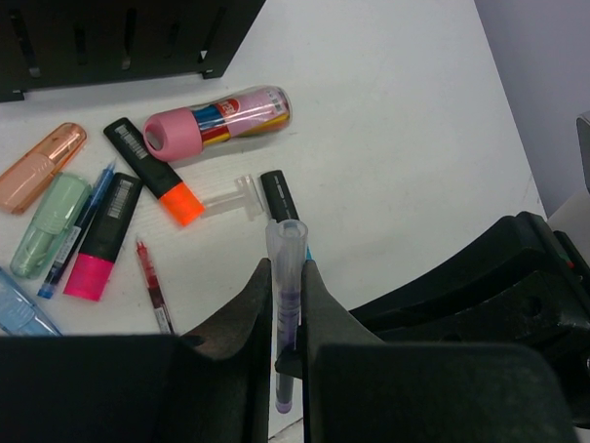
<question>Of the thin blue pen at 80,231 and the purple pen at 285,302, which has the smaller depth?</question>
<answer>purple pen</answer>
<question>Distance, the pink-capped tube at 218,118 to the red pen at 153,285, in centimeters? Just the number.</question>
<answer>15.3</answer>
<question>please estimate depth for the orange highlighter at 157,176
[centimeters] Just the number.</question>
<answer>32.9</answer>
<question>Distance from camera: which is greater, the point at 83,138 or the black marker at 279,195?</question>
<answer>black marker at 279,195</answer>
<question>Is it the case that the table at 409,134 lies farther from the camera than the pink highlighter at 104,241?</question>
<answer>Yes</answer>
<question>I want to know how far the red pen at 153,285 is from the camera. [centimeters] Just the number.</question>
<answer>32.3</answer>
